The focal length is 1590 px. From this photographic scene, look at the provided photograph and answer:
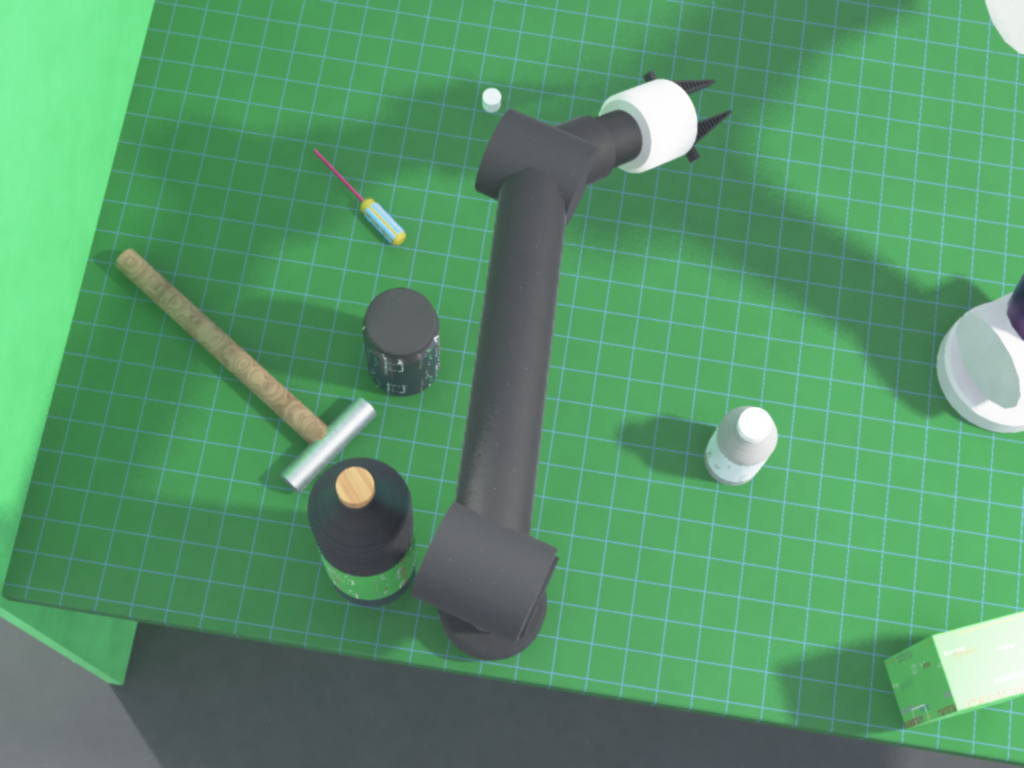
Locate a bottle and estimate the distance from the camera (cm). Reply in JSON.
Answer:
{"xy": [364, 530], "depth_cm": 129.6}

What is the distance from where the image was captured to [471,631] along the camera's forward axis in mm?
1504

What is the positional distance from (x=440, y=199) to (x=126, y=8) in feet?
1.23

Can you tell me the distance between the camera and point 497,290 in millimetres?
1308

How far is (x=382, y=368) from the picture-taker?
1531mm

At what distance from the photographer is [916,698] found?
1475 mm

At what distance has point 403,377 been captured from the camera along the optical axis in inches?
60.76

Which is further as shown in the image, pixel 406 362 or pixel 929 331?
pixel 929 331

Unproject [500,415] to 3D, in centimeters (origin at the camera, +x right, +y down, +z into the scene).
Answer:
(-0.9, 2.5, 123.8)

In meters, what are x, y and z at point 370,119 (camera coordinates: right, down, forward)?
(-0.152, -0.283, 1.701)

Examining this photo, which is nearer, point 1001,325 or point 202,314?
point 1001,325

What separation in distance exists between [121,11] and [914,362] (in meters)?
0.89

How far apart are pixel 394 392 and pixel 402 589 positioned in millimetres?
201

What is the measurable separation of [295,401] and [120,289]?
0.739 ft

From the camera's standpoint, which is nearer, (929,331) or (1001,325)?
(1001,325)

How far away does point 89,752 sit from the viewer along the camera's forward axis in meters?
2.09

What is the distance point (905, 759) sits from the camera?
2.13 m

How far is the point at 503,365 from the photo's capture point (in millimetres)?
1263
